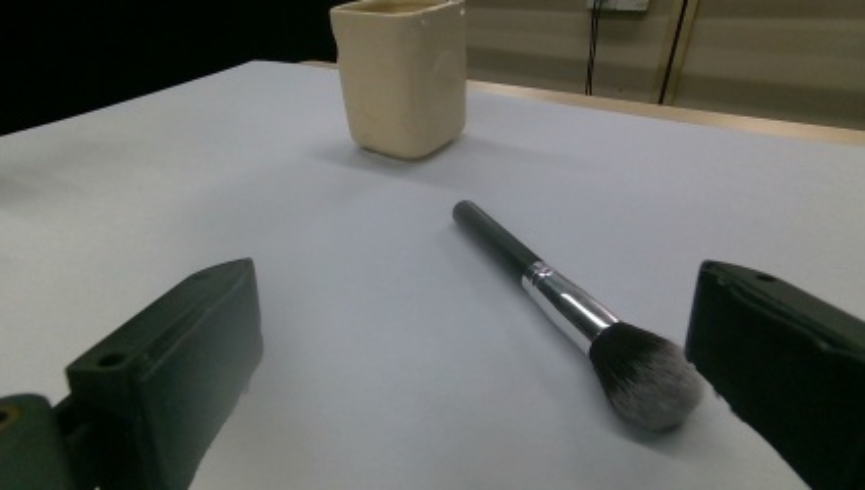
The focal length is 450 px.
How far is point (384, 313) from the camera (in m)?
0.220
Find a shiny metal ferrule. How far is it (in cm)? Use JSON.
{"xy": [580, 317], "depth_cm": 18.8}
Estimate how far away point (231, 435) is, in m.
0.171
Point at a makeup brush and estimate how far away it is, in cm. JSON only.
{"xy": [649, 380], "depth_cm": 15.5}
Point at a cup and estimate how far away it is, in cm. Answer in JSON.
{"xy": [400, 35], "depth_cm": 29.6}
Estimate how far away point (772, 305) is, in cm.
7.1
